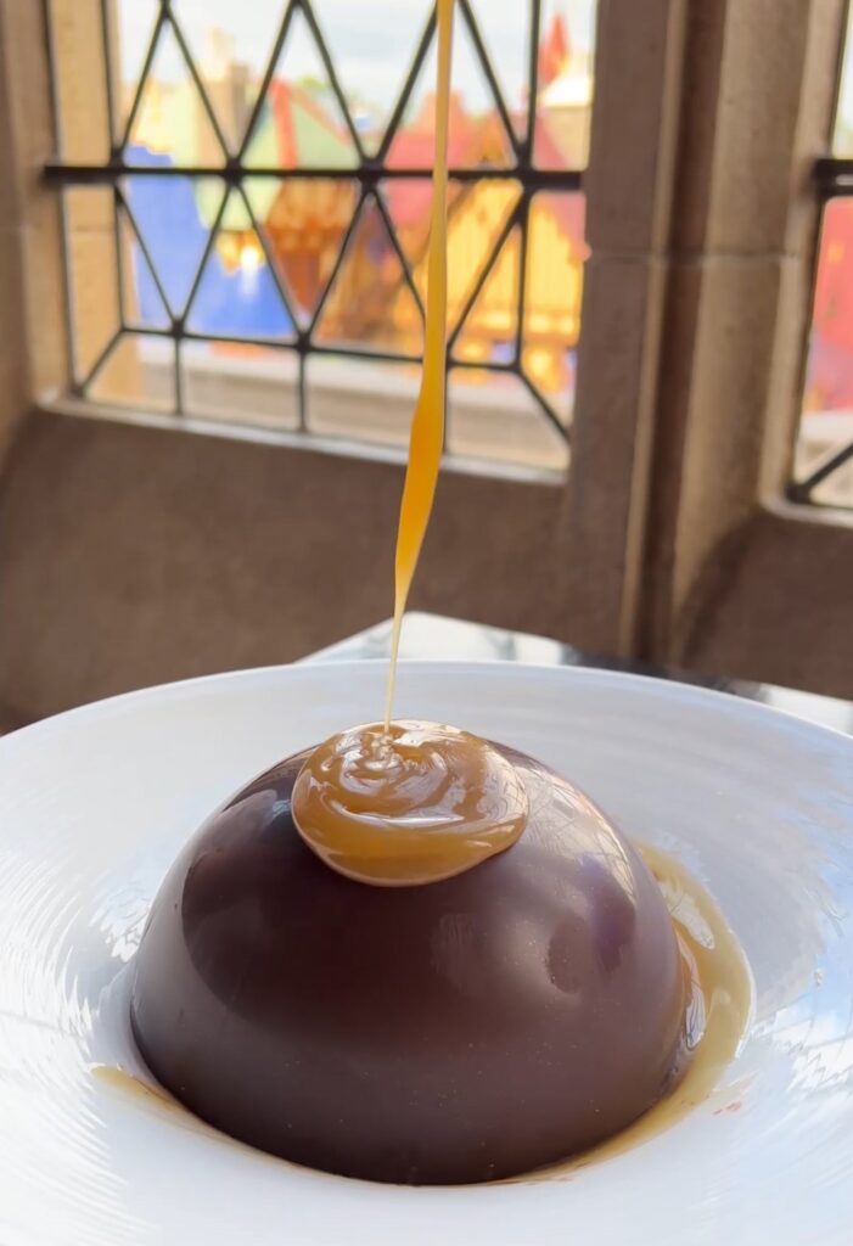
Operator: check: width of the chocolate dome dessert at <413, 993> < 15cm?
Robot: yes
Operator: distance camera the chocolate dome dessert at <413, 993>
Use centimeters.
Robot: 27.4
